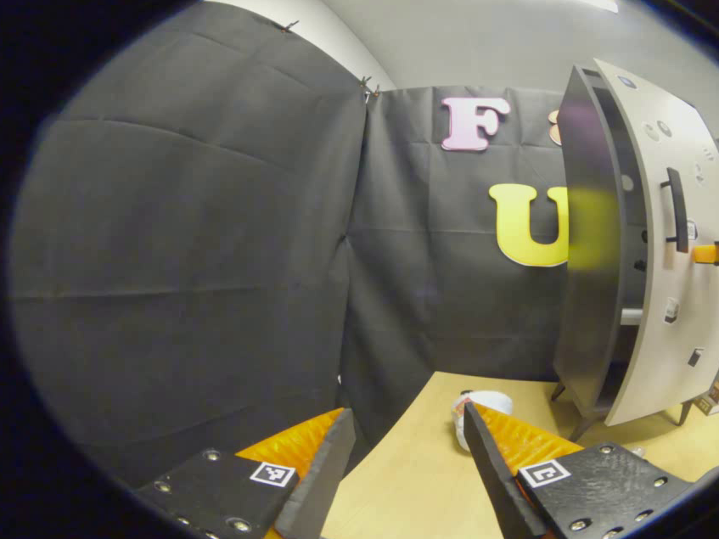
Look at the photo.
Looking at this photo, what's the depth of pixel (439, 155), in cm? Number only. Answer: 97.6
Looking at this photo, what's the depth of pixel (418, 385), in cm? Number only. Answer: 100.9
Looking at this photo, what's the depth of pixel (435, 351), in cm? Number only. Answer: 97.4
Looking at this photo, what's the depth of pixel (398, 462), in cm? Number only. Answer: 40.6
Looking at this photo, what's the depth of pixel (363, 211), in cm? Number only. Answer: 104.6
